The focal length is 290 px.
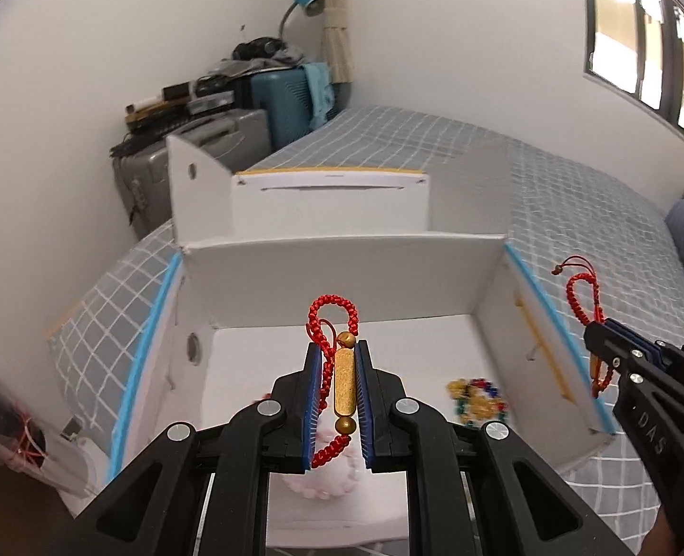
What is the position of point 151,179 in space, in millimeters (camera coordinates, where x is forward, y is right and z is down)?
(524, -423, -222)

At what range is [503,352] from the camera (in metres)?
0.277

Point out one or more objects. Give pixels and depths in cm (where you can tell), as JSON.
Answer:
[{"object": "blue lamp", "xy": [307, 2]}, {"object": "red cord bracelet", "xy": [340, 383]}, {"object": "open white box", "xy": [338, 266], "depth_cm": 27.6}]

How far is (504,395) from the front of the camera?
26.1 cm

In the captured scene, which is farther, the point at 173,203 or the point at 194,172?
the point at 194,172

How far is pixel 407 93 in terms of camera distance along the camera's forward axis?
1.004m

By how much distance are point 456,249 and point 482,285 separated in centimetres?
7.1

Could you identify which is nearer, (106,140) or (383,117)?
(106,140)

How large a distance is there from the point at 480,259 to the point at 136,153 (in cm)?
73.5

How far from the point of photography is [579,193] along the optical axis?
2.260 feet

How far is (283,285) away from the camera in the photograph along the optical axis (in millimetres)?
284

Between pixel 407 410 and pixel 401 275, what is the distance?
0.746ft

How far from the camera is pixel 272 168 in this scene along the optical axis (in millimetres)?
713

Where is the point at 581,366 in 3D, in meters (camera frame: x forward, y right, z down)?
(0.163, 0.187, 0.067)

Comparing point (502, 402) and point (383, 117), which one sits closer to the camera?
point (502, 402)

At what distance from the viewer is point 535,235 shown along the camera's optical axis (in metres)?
0.517

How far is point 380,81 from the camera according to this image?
101.6 cm

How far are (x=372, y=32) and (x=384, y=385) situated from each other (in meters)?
1.303
